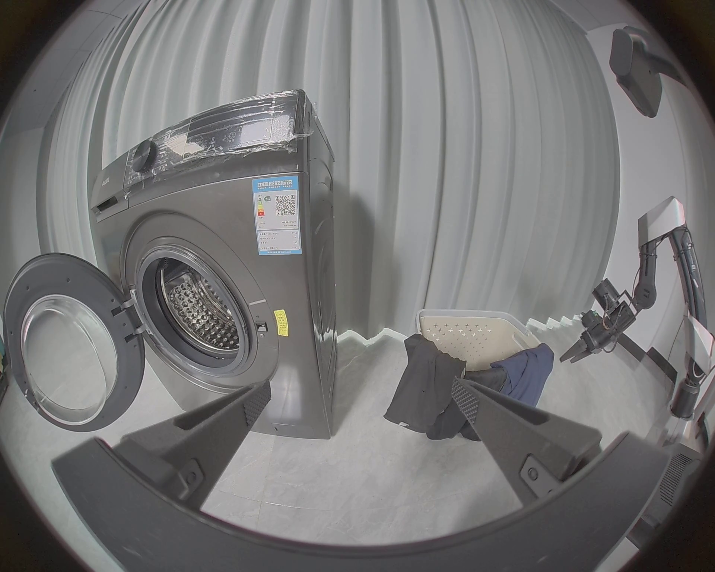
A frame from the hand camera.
### How far does the camera sit from the grey washing machine at 223,260 in millimetres? Just the number.
281

### In three-dimensional space, how far apart are the black garment at 424,383 and pixel 286,255 in millimetres? Just the number.
411

### Depth of the beige laundry basket at 514,321 from the viewer in millimetres? Just the number.
554

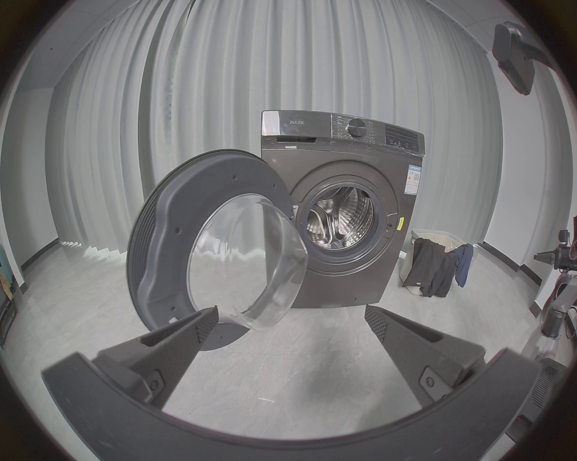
### How far does the camera sit from the open door at 205,241 in millimetres? Just the number.
226

### In three-dimensional space, how far apart are the open door at 205,241 and pixel 324,130 in millimetres? Just the number.
444

### Depth of pixel 194,309 from the viewer in millimetres? Just the number.
228

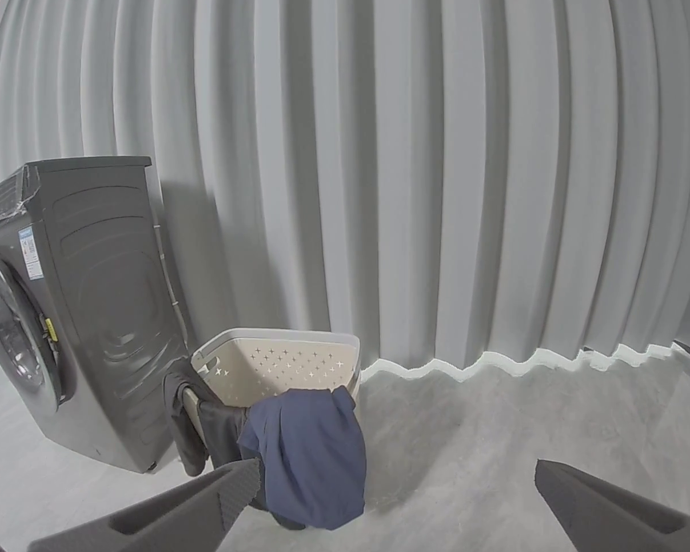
### How far does the camera sit from the cream laundry basket at 276,355 in millimetres? Just the number.
744

### In three-dimensional space, how far apart are the navy blue garment at 310,453 and the cream laundry basket at 276,355 in millimetres? Just the number.
350

### Depth of the navy blue garment at 310,453 from the viewer in millimetres? Just the number.
423

